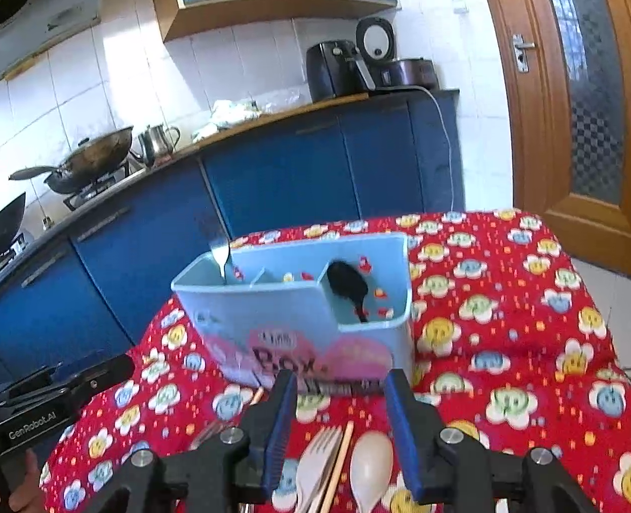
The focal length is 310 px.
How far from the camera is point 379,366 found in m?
0.209

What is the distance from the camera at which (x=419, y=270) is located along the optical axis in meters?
0.350

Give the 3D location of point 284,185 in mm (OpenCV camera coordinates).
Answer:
(-92, -212, 897)

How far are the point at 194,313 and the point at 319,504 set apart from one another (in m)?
0.180

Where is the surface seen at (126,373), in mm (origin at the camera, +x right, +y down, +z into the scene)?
(-135, 76, 176)

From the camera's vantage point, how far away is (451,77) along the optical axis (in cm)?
124.2

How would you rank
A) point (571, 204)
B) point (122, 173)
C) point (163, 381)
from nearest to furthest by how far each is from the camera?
point (163, 381), point (122, 173), point (571, 204)

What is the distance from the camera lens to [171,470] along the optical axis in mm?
62

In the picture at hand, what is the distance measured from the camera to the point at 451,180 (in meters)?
1.421

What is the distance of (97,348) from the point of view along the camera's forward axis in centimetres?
64.7

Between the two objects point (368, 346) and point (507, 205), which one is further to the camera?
point (507, 205)

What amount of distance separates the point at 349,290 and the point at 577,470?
0.219 metres

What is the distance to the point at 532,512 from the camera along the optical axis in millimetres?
38

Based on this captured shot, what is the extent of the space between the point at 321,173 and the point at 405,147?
0.433 m

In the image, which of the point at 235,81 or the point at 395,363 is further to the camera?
the point at 235,81

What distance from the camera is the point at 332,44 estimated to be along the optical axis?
3.495ft

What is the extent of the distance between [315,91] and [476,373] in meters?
1.312

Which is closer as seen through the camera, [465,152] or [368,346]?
[368,346]

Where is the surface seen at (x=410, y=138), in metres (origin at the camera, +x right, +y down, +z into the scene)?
(0.381, -0.498, 1.173)

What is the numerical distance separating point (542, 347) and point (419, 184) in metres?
1.163

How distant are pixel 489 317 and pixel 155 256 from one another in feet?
2.423

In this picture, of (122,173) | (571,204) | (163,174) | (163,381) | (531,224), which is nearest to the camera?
(163,381)

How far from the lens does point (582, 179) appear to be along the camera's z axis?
3.082 feet
